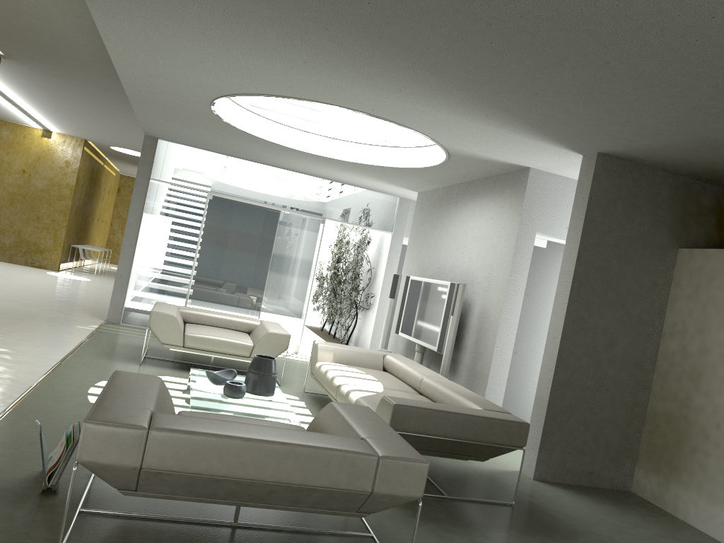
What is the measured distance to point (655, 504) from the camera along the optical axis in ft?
16.5

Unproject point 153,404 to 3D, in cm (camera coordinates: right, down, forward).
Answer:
(-95, 61, 287)

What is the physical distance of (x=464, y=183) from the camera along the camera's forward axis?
7.55 m

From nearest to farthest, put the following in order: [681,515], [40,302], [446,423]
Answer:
[446,423] → [681,515] → [40,302]

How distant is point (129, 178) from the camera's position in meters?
23.0

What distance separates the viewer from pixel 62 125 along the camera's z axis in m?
13.8

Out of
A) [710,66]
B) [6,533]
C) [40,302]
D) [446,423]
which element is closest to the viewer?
[6,533]

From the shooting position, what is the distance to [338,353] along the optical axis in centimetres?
649

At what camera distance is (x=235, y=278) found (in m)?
9.27

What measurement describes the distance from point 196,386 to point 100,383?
3.08 feet

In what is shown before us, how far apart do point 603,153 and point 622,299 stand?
3.97 ft

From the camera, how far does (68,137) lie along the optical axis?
15.2 m

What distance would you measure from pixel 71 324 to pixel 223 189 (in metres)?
2.79

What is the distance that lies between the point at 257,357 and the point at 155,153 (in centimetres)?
490

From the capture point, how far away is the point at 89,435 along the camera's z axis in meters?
2.43

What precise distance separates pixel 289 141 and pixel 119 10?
358cm

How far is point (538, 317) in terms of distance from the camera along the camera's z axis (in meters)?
6.38

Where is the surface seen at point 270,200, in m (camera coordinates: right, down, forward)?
(-1.37, -1.07, 9.40)

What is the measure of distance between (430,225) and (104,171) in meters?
14.1

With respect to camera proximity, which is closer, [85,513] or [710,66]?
[85,513]

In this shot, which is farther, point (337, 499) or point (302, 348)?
point (302, 348)

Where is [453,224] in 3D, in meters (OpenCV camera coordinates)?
(1.12, -0.57, 7.64)

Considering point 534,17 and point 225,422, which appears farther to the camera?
point 534,17
